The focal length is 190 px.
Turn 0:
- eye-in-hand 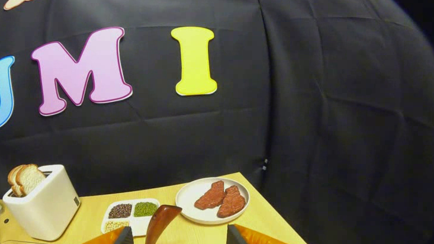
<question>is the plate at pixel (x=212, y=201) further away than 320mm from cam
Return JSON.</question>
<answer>{"value": true}</answer>
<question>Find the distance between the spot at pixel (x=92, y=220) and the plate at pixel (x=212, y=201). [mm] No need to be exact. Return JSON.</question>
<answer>{"value_mm": 345}</answer>
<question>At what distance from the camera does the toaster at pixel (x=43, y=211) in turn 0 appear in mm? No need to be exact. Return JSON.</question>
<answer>{"value_mm": 251}</answer>
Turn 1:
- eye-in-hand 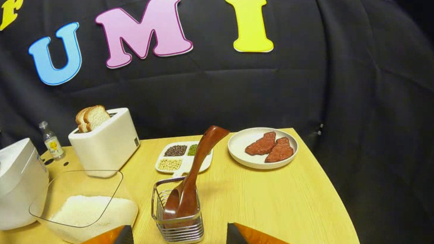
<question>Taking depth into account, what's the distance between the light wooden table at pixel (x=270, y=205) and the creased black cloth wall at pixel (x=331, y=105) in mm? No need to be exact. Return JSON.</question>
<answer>{"value_mm": 665}</answer>
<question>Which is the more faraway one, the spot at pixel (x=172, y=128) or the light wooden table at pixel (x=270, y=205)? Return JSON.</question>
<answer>{"value": "spot at pixel (x=172, y=128)"}</answer>
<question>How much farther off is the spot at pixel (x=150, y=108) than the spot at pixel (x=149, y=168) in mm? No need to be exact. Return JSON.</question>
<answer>{"value_mm": 248}</answer>
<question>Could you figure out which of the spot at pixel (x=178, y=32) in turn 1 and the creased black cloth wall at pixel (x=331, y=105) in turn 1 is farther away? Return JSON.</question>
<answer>{"value": "creased black cloth wall at pixel (x=331, y=105) in turn 1"}</answer>
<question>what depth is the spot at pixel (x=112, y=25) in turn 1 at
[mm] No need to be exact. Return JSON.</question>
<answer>{"value_mm": 601}</answer>
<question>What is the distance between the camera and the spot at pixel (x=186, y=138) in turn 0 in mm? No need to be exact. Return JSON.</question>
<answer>{"value_mm": 720}</answer>
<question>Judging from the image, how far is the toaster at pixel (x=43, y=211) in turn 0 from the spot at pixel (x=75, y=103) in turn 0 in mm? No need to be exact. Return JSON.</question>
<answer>{"value_mm": 427}</answer>
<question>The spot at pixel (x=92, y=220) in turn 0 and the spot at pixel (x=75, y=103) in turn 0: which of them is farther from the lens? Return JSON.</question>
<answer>{"value": "spot at pixel (x=75, y=103) in turn 0"}</answer>
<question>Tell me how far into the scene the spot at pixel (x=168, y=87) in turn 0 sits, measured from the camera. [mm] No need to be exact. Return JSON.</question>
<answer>{"value_mm": 660}</answer>
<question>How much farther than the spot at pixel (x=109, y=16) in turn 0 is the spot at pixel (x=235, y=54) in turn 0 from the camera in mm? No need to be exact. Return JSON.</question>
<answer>{"value_mm": 233}</answer>
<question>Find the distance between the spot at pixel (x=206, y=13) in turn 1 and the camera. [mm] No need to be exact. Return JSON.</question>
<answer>{"value_mm": 635}</answer>
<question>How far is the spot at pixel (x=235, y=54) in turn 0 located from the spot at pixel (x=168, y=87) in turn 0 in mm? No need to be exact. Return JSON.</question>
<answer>{"value_mm": 328}</answer>
